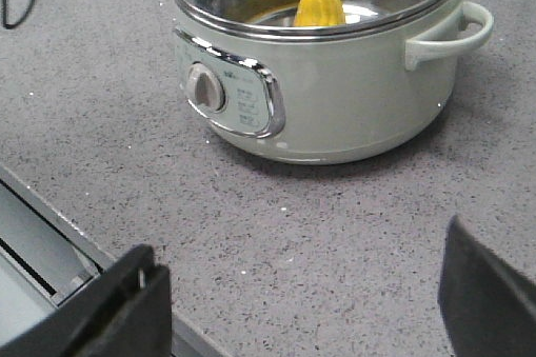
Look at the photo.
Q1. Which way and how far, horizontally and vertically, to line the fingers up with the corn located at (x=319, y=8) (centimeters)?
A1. 1.8 to the right, 1.7 up

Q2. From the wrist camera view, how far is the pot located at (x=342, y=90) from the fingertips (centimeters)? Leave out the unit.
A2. 26.0

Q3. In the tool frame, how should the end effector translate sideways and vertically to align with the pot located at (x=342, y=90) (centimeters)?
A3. 3.1 to the right, 2.7 down

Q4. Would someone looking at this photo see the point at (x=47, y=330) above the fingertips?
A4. no

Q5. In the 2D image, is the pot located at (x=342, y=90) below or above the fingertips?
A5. above

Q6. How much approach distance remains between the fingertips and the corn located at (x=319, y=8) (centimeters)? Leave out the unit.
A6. 35.4

